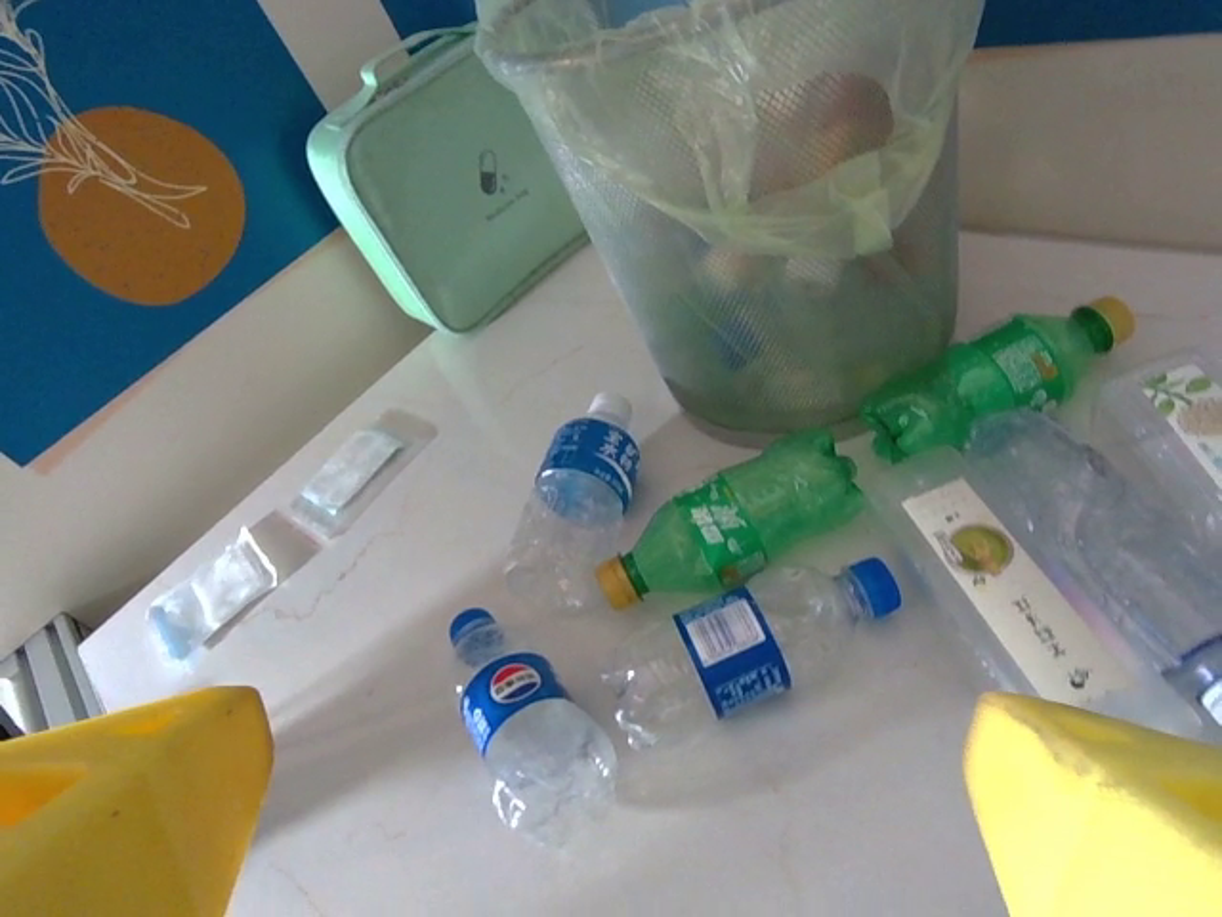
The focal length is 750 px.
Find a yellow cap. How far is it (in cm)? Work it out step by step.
Position in the image: (617, 587)
Edge pixels: (605, 561), (626, 606)
Size in the image = √((626 - 605)² + (606 - 561)²) = 50 px
Actual size ≈ 2.9 cm
Depth = focal length · actual size / size in the image = 750 · 2.9 / 50 = 43.5 cm
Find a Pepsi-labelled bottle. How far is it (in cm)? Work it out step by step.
Position in the image: (548, 755)
Edge pixels: (474, 742), (576, 705)
Size in the image = √((576 - 474)² + (742 - 705)²) = 109 px
Actual size ≈ 5.5 cm
Depth = focal length · actual size / size in the image = 750 · 5.5 / 109 = 37.8 cm
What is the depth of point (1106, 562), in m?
0.330
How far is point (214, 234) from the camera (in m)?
0.685
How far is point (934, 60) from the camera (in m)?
0.334
